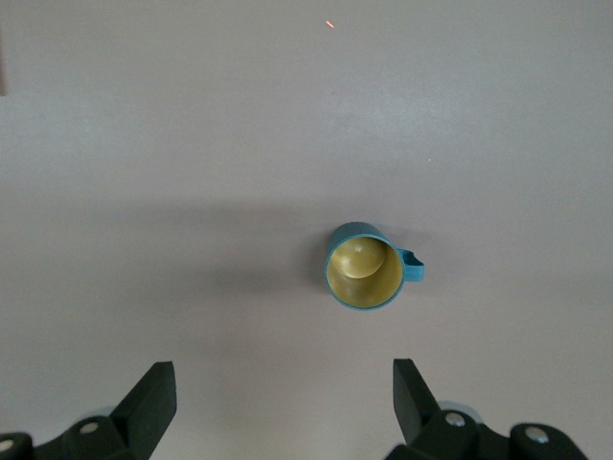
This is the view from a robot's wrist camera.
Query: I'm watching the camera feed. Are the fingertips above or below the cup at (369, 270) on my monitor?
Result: below
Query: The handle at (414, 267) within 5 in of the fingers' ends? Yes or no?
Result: no
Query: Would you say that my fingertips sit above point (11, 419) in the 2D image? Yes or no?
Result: yes
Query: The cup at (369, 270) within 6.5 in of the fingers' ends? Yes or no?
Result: no
